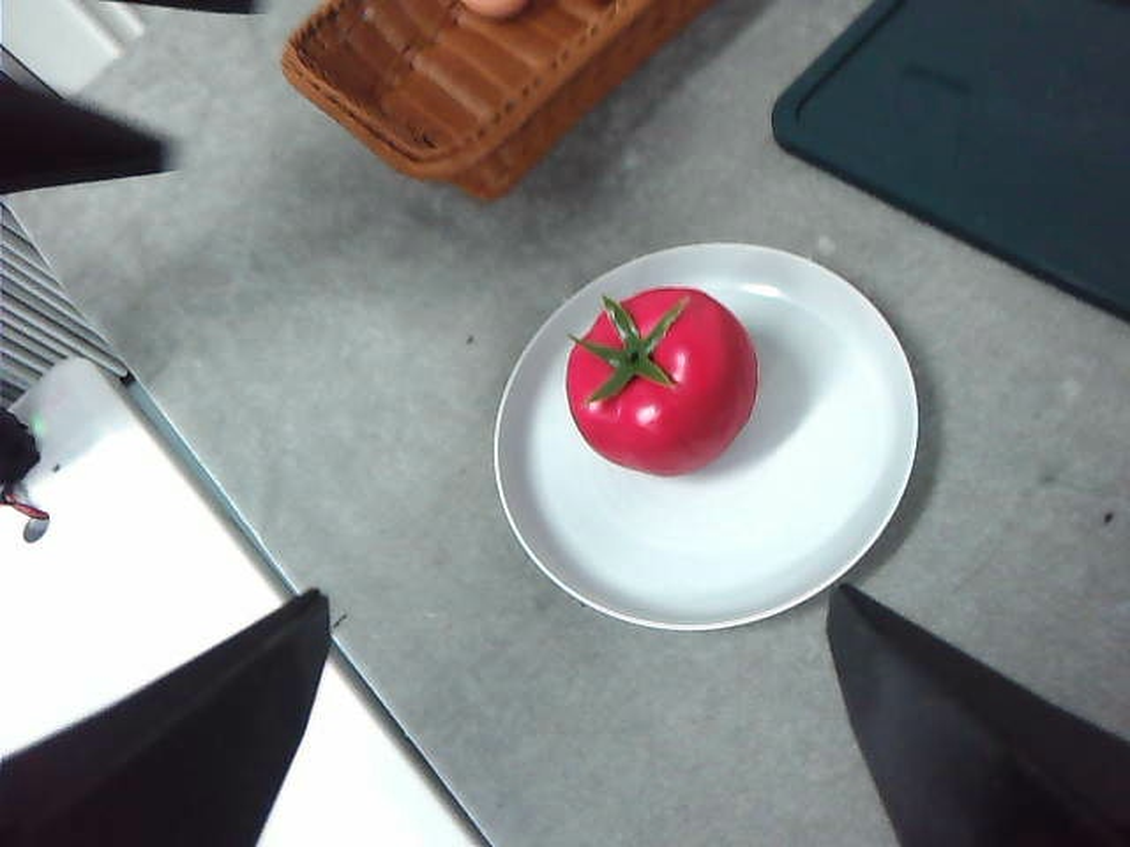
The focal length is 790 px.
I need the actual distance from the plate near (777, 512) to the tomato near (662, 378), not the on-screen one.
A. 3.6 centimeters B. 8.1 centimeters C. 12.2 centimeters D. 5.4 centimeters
B
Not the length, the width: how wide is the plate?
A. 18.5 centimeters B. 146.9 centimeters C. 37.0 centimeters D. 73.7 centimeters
A
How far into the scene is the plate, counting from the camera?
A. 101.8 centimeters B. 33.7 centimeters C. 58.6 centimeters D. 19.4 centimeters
B
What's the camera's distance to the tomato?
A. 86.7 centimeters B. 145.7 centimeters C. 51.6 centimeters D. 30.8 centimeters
D
